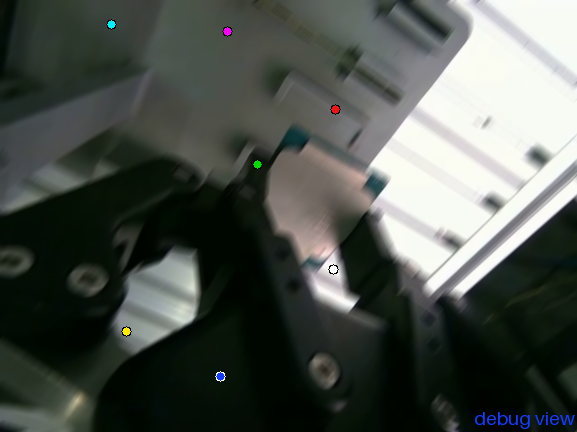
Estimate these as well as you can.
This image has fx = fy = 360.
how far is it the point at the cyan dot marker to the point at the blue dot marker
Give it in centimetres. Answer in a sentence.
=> A straight line from the point at the cyan dot marker to the point at the blue dot marker would be 20.6 centimetres long.
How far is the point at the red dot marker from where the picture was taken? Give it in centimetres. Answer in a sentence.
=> The range from the camera to the point at the red dot marker is 20.4 centimetres.
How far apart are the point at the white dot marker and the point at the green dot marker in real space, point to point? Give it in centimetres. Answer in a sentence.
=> Measured point to point, the point at the white dot marker and the point at the green dot marker are 16.9 centimetres apart.
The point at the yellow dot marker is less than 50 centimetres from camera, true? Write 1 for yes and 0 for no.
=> 1
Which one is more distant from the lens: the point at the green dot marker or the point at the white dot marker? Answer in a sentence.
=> Of the two, the point at the green dot marker and the point at the white dot marker, the farther is the point at the white dot marker.
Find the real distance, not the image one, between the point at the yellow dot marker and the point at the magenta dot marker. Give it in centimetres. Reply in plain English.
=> Straight-line distance, the point at the yellow dot marker to the point at the magenta dot marker: 26.9 centimetres.
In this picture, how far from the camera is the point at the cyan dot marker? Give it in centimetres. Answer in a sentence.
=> The estimated depth of the point at the cyan dot marker from the camera is 19.4 centimetres.
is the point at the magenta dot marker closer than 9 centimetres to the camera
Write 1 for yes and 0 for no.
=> 0
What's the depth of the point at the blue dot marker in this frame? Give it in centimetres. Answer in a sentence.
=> From the look of it, the point at the blue dot marker is 6.2 centimetres from the camera.
